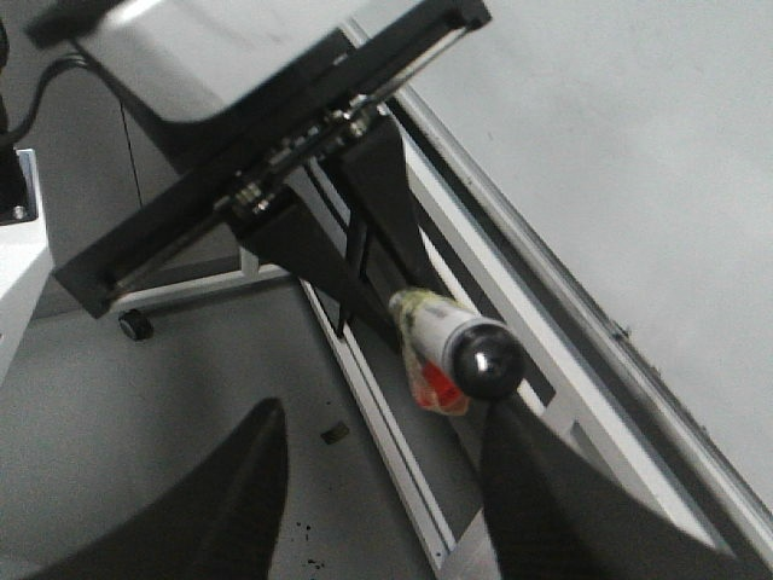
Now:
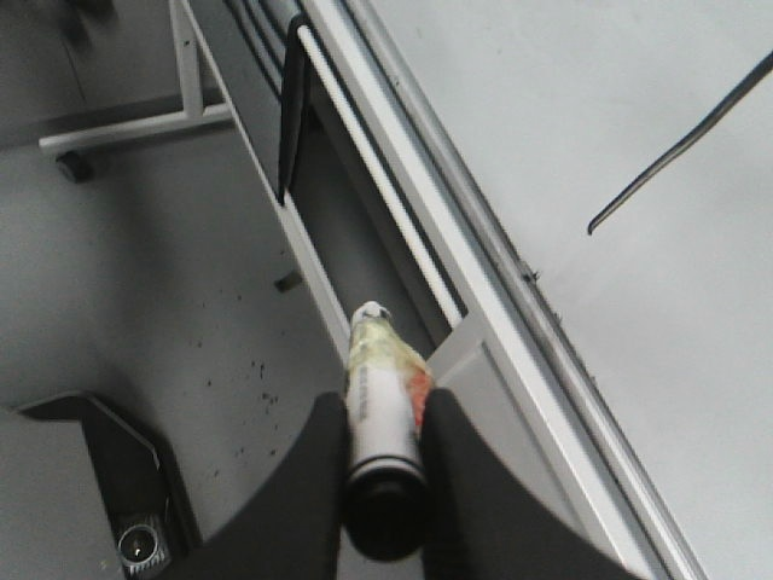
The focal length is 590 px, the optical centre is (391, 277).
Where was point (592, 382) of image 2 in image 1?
[703, 433]
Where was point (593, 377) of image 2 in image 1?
[704, 427]
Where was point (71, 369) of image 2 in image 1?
[113, 527]
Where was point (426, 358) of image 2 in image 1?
hidden
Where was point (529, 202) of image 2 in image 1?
[613, 259]
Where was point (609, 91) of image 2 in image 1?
[685, 135]
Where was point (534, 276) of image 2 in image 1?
[625, 332]
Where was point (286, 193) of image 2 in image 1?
[346, 326]
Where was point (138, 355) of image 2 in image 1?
hidden
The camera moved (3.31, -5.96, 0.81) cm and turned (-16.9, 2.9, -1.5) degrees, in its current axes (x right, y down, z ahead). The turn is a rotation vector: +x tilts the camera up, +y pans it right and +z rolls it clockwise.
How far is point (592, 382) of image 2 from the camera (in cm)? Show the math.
In image 1: (703, 433)
Lens distortion: small
With the camera's turn undone = (703, 433) rotated by (16.9, -2.9, 1.5) degrees = (654, 261)
Disparity in y = 261 - 382 = -121 px
Pixels from centre = 261 - 277 = -16 px
Depth = (focal length * move down - pixels from centre * move ahead) / disparity = (590 * (-5.96) - (-16) * 0.81) / (-121) = (-3516.4 - (-12.96)) / (-121) = -3503.44 / (-121) = 29.0 cm
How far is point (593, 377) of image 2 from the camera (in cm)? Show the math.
In image 1: (704, 427)
Lens distortion: small
With the camera's turn undone = (704, 427) rotated by (16.9, -2.9, 1.5) degrees = (656, 256)
Disparity in y = 256 - 377 = -121 px
Pixels from centre = 256 - 277 = -21 px
Depth = (focal length * move down - pixels from centre * move ahead) / disparity = (590 * (-5.96) - (-21) * 0.81) / (-121) = (-3516.4 - (-17.01)) / (-121) = -3499.39 / (-121) = 28.9 cm
